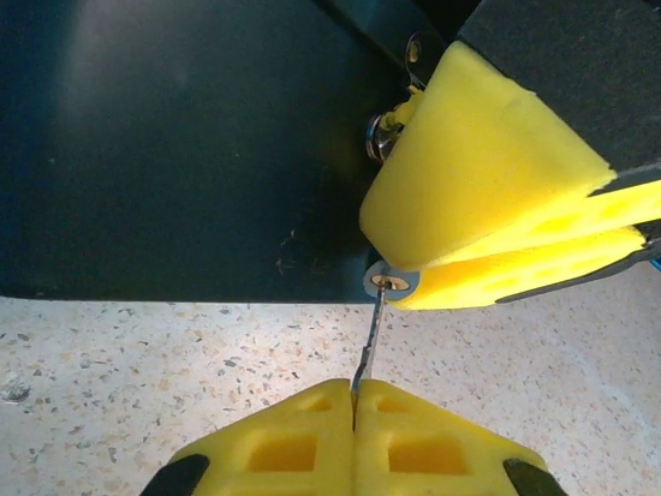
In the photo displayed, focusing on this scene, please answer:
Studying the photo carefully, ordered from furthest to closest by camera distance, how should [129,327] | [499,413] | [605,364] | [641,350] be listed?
[641,350] > [605,364] > [499,413] > [129,327]

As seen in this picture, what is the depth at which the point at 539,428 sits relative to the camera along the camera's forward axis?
0.258 m

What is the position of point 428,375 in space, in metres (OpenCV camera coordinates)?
(0.052, 0.067, 0.246)

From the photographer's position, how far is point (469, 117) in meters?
0.073

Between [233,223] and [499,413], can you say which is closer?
[233,223]

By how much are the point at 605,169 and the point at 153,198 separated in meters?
0.064

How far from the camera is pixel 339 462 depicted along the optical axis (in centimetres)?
6.4

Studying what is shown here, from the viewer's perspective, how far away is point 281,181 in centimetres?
8.4

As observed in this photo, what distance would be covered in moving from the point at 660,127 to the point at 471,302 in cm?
5.8

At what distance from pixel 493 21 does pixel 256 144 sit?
0.043 meters

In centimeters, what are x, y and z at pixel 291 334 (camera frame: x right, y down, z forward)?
(-1.8, 4.1, 22.2)

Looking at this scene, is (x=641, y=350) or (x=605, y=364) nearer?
(x=605, y=364)

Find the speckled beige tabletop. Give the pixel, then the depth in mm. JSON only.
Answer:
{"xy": [107, 357], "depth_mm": 173}

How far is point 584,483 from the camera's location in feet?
0.800

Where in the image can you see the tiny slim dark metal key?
(370, 340)

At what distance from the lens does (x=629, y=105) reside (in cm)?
6.4

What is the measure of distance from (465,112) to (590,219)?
29 millimetres

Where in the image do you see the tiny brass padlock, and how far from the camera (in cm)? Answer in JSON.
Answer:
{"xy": [391, 280], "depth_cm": 9.6}

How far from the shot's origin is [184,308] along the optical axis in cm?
20.4

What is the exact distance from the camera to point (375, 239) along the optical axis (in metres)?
0.087
